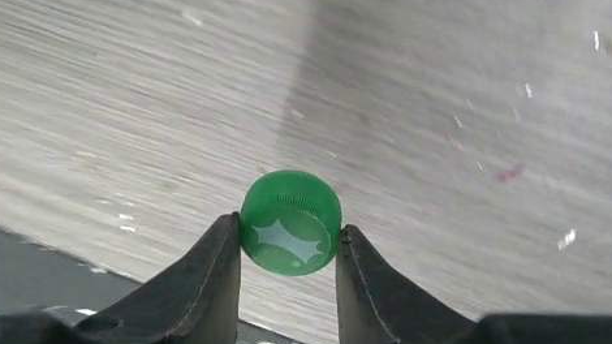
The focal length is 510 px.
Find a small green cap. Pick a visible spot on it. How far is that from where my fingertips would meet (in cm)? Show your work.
Where the fingertips would meet: at (289, 233), depth ≈ 14.9 cm
Small green cap: at (292, 222), depth ≈ 13.5 cm
Forward = object depth - fingertip depth = 13.5 - 14.9 = -1.4 cm
Right of the fingertips ≈ 0.1 cm
Down from the fingertips ≈ -0.5 cm
Straight-line distance = sqrt(forward^2 + right^2 + down^2) = sqrt((-1.4)^2 + 0.1^2 + (-0.5)^2) = 1.5 cm
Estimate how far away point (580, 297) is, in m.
0.198
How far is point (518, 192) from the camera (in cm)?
18.4
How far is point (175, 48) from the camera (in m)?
0.185
